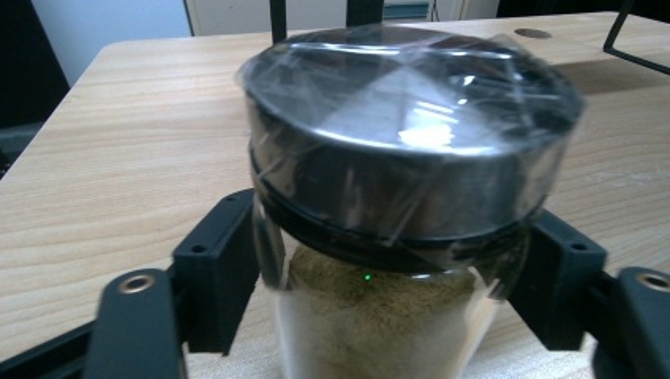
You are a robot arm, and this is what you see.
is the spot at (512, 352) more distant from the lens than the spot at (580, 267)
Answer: yes
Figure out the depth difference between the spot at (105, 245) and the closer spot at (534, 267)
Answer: 8.4 cm
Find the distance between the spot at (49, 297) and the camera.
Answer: 14.0 cm
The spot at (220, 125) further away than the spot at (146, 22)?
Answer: no
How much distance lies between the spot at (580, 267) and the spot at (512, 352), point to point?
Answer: 7.3 cm
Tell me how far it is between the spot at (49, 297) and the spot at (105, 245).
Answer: 3.0 cm
